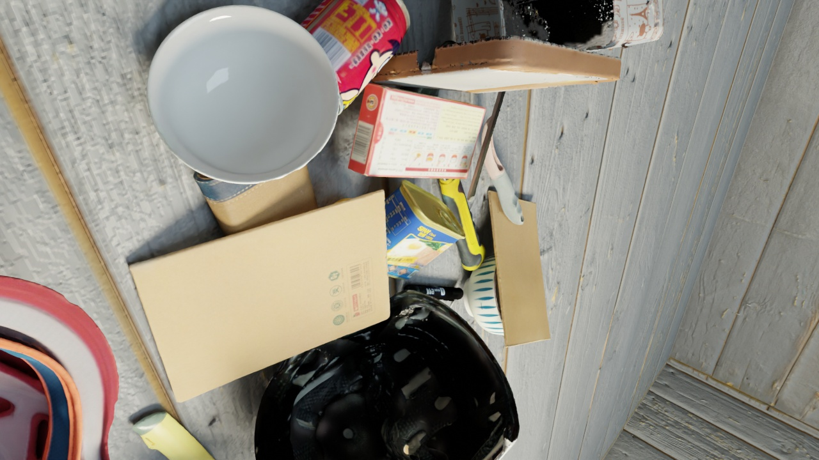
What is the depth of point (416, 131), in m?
0.543
